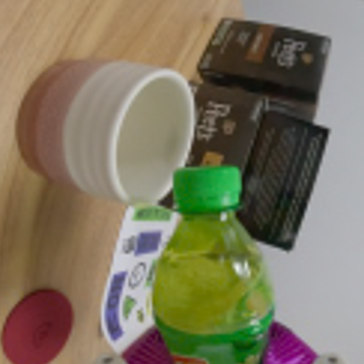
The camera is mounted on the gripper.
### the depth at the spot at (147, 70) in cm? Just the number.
11

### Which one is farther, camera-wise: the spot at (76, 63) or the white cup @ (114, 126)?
spot at (76, 63)

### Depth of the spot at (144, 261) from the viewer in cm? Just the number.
33

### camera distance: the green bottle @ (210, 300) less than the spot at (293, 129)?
Yes.

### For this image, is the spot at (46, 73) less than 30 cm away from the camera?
Yes.

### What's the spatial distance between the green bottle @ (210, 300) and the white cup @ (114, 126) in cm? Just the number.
8

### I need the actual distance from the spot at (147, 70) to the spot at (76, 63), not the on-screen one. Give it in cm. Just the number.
5

